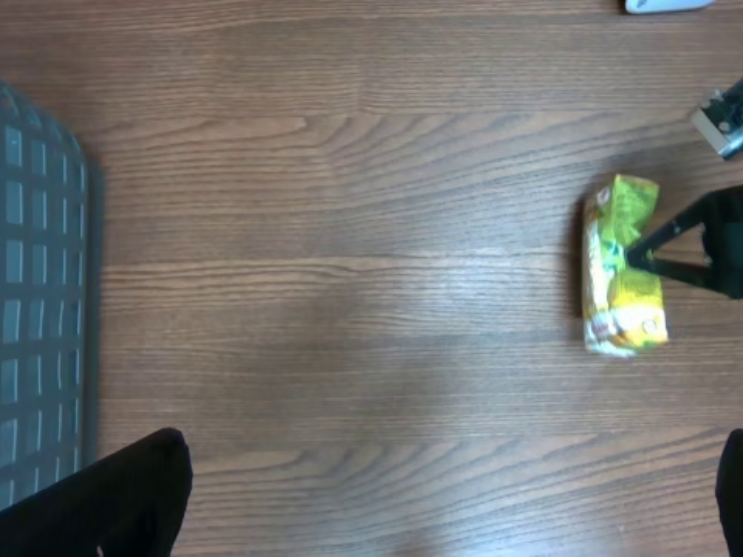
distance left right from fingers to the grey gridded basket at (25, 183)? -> 10.9 inches left.
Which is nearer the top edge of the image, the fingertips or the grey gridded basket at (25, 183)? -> The grey gridded basket at (25, 183).
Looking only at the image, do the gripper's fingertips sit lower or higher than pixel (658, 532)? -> Higher.
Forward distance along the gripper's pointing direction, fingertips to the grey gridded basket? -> 9.9 inches.
